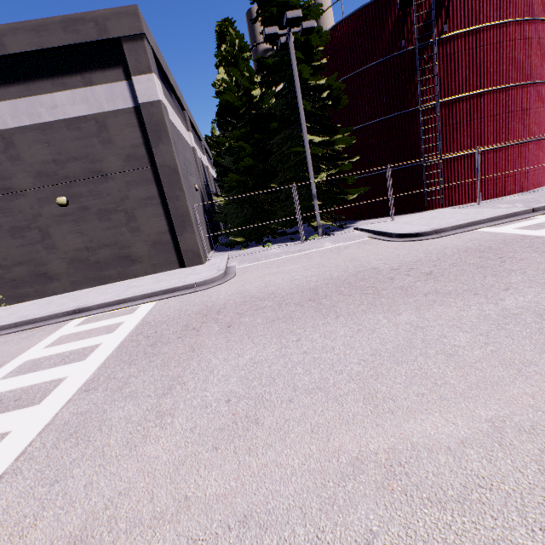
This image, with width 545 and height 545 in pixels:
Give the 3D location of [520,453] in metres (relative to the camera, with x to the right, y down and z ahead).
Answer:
(2.16, 1.57, 2.37)

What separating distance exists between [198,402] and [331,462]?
2048 mm

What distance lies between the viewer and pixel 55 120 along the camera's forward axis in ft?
38.7

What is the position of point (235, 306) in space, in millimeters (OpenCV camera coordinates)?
(-1020, 926, 7504)

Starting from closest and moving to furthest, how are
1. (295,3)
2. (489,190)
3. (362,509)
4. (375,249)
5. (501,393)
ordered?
(362,509), (501,393), (375,249), (295,3), (489,190)

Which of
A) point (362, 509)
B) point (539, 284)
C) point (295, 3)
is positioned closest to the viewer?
point (362, 509)

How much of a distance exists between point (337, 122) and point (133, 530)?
21590mm

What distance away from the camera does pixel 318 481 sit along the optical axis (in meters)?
2.48

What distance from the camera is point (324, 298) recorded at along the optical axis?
6.76m

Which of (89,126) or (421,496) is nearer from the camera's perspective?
(421,496)

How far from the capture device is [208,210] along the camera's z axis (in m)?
20.5

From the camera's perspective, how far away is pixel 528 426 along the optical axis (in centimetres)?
259

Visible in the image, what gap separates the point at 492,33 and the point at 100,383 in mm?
23159

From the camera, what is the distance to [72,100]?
38.4 feet

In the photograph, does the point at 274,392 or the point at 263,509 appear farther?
the point at 274,392

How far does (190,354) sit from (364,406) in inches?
134

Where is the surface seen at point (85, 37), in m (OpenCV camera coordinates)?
(-7.58, -9.51, 11.05)

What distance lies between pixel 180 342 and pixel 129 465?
2.96 m

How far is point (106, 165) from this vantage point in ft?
40.7

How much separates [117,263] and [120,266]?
0.54 ft

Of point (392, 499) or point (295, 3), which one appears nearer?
point (392, 499)

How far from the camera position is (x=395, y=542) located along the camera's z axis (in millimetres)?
1959

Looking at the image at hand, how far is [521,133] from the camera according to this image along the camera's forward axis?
633 inches
